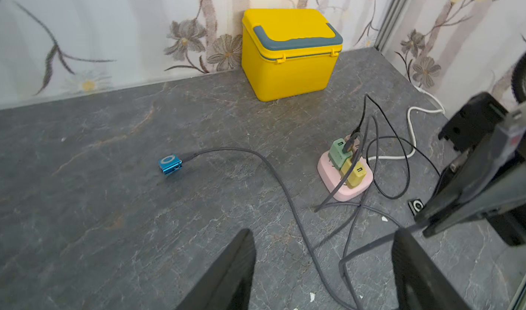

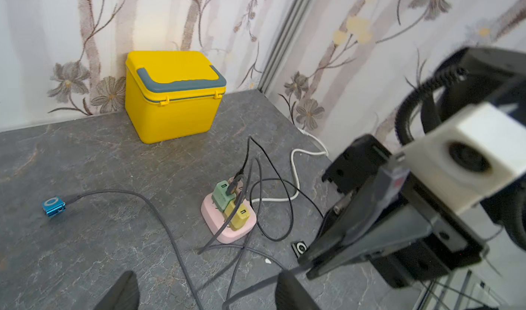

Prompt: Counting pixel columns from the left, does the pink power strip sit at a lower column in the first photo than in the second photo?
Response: no

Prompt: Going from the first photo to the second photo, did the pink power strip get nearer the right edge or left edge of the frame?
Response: left edge

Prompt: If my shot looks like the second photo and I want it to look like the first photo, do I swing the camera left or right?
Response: left

